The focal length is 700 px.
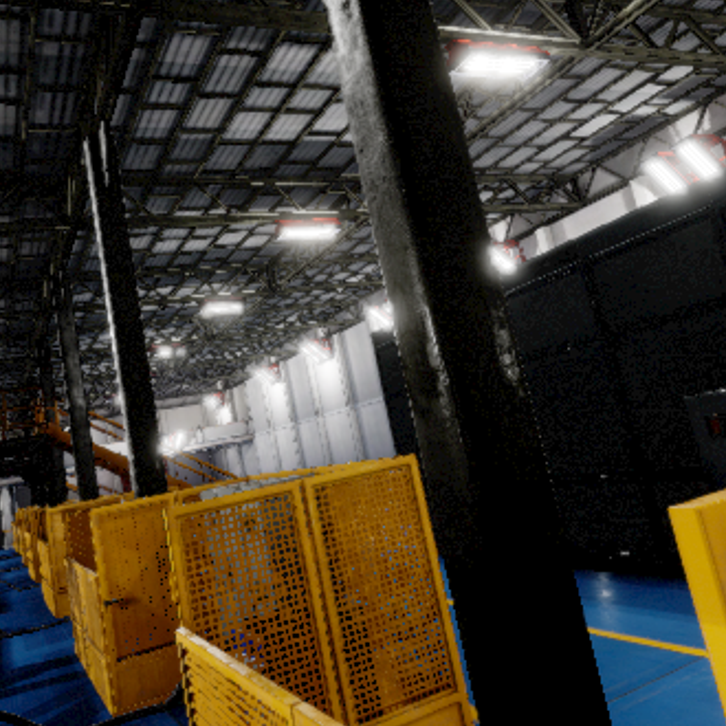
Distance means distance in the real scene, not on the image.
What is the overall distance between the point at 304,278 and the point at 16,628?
1711cm

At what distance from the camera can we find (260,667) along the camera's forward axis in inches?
189

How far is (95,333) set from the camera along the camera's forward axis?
30.7 metres

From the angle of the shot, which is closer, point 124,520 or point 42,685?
point 124,520

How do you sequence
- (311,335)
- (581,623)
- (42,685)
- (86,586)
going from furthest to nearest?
(311,335), (42,685), (86,586), (581,623)

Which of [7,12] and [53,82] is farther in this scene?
[53,82]

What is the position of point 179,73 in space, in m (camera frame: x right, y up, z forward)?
(-3.23, 5.08, 11.76)

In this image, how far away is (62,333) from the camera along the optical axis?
17.4 metres

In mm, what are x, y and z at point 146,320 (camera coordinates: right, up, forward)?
(-9549, 1969, 30166)

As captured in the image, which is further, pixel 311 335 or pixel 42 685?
pixel 311 335

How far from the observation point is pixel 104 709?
8.27 meters

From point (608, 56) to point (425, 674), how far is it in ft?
35.7

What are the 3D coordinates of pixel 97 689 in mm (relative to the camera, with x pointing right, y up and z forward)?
(-3384, -4090, 9040)

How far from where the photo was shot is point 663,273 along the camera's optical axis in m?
8.77

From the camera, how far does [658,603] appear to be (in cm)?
840

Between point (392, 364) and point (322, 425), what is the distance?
2618cm

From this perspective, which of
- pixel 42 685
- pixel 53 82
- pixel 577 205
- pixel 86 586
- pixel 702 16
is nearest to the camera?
pixel 86 586

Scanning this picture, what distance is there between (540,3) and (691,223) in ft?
18.0

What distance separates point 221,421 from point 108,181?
48.5 meters

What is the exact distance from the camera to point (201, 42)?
11012 mm

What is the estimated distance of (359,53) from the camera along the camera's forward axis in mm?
3544

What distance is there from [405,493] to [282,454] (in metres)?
41.6

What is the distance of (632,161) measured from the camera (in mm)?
20384
